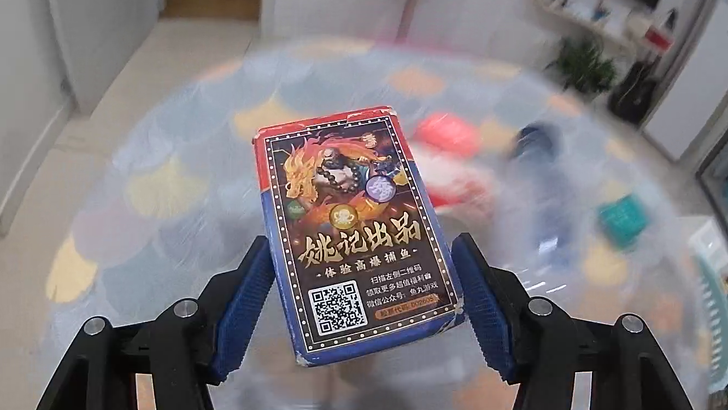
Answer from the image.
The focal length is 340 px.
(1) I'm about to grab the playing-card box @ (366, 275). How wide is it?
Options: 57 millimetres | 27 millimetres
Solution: 57 millimetres
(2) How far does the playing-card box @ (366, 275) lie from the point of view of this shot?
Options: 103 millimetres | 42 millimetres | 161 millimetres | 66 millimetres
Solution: 103 millimetres
